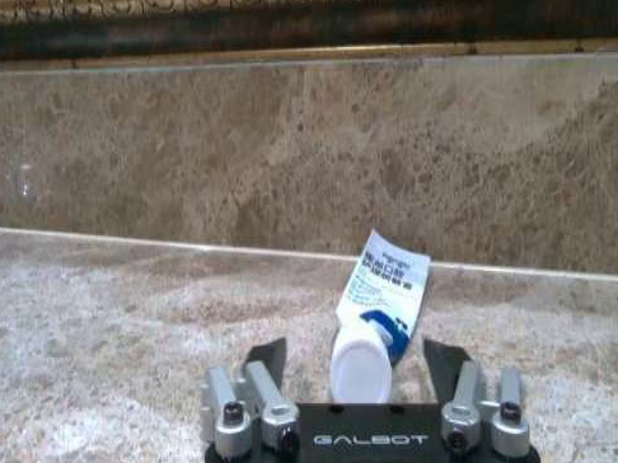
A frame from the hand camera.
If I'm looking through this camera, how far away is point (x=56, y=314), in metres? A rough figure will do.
0.31m from the camera.
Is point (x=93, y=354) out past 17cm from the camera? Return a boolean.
true
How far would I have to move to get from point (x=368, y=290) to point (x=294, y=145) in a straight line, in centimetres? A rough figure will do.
It comes to 12cm.
